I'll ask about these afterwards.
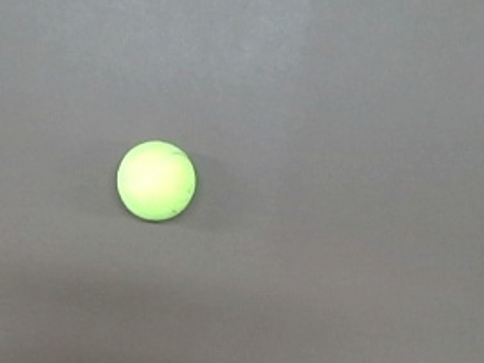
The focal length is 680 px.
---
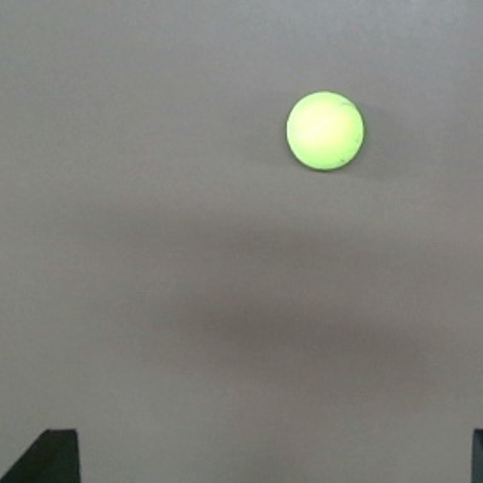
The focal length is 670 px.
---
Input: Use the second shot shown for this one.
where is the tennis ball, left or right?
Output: right
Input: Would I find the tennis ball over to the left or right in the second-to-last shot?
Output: left
